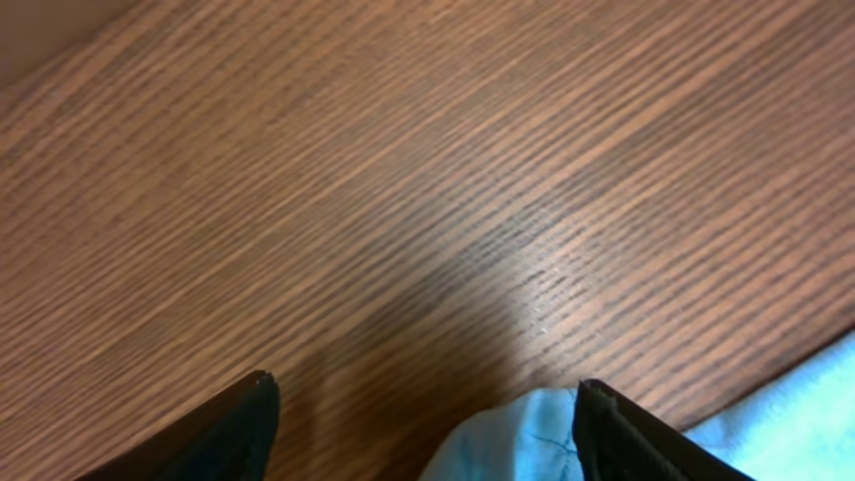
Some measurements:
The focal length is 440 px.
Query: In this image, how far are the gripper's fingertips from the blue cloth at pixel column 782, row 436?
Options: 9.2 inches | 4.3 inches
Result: 4.3 inches
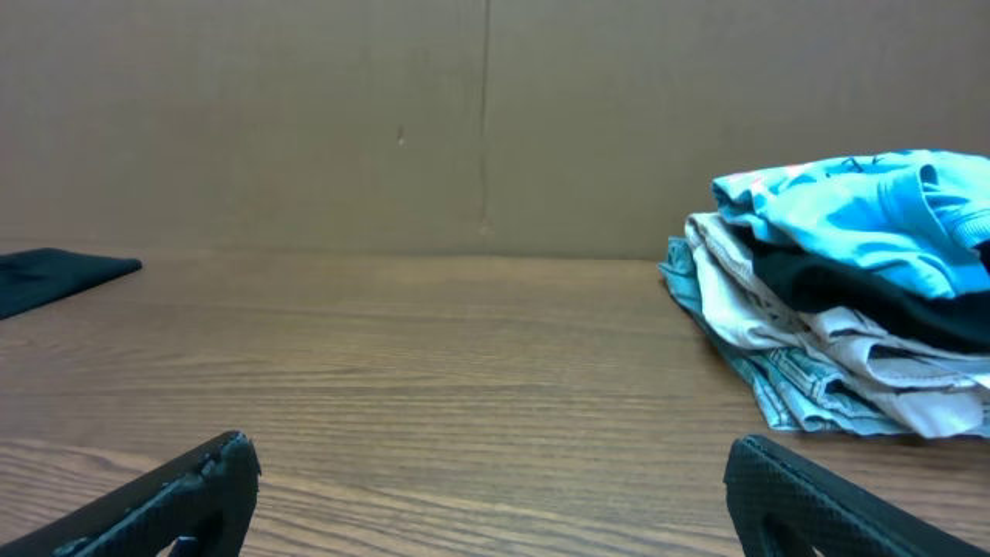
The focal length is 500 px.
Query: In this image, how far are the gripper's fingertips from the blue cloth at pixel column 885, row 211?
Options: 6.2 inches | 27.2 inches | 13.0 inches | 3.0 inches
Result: 13.0 inches
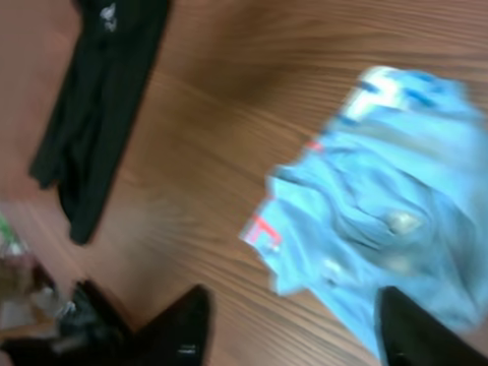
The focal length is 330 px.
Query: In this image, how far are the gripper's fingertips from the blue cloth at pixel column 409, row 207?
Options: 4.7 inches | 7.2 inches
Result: 7.2 inches
